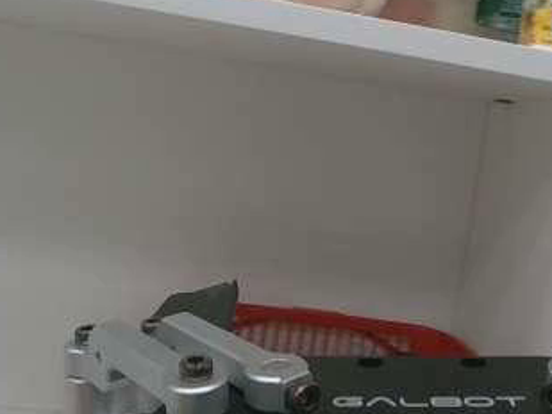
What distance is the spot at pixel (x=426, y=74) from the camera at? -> 45.4 centimetres from the camera.
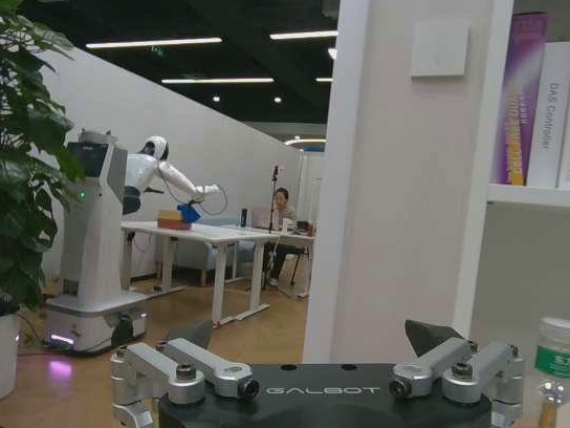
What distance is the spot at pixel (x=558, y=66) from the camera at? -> 46.1 centimetres from the camera.
